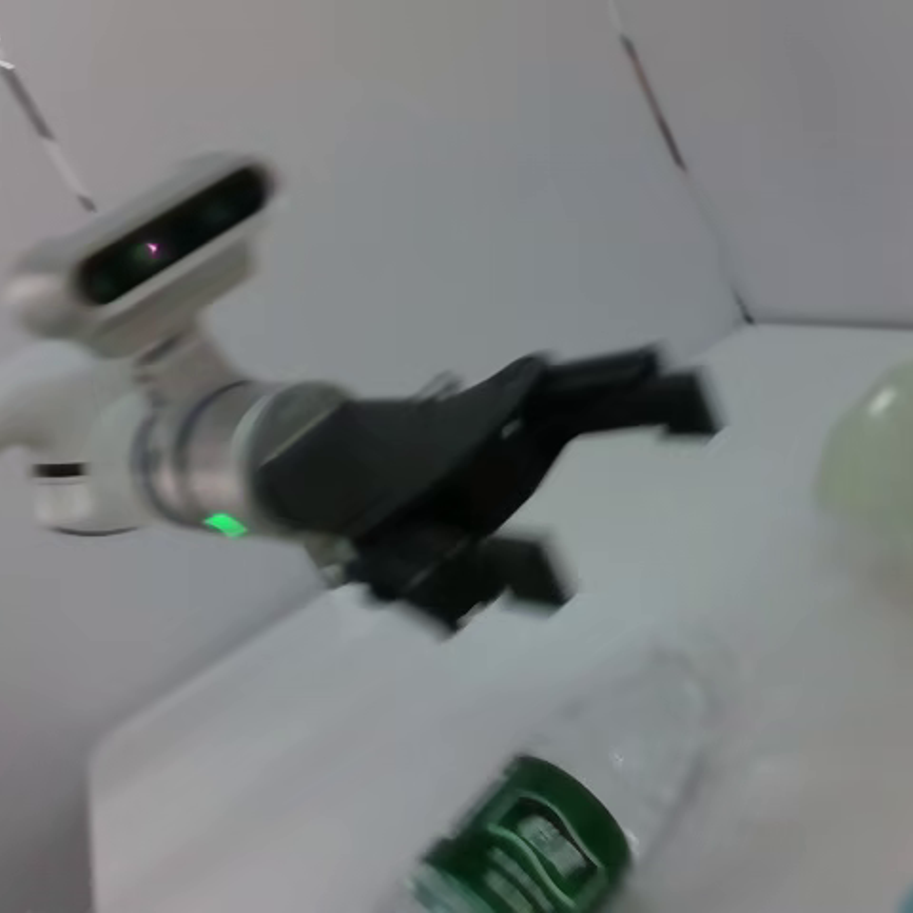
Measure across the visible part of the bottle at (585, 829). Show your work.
Actual size ≈ 5.5 cm
Endpoints: (512, 762), (630, 870)
Size in pixels = √((630 - 512)² + (870 - 762)²) = 160 px
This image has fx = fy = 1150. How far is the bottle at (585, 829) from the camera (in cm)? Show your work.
Depth = focal length · actual size / size in pixels = 1150 · 5.5 / 160 = 39.5 cm
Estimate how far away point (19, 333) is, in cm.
77.2
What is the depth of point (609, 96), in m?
0.878
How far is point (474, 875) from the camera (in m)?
0.377
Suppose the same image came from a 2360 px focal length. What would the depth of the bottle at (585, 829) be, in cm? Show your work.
Depth = focal length · actual size / size in pixels = 2360 · 5.5 / 160 = 81.1 cm
